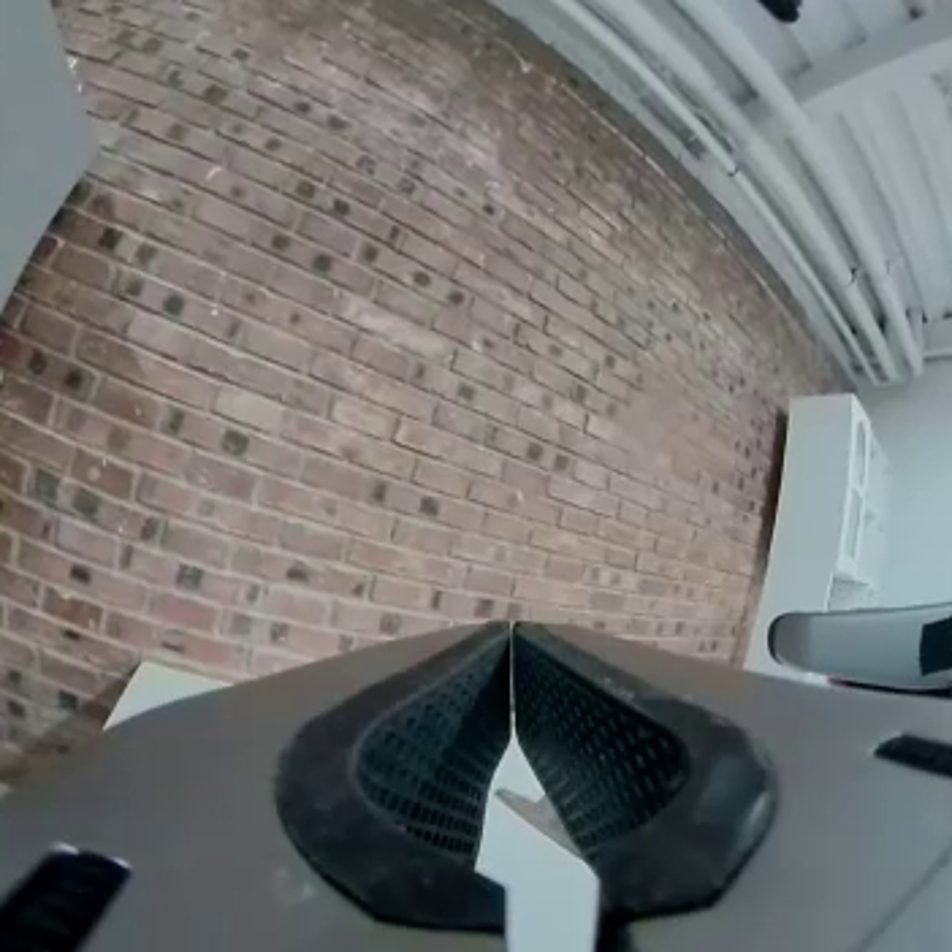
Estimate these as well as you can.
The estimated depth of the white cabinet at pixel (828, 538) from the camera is 116.4 cm.
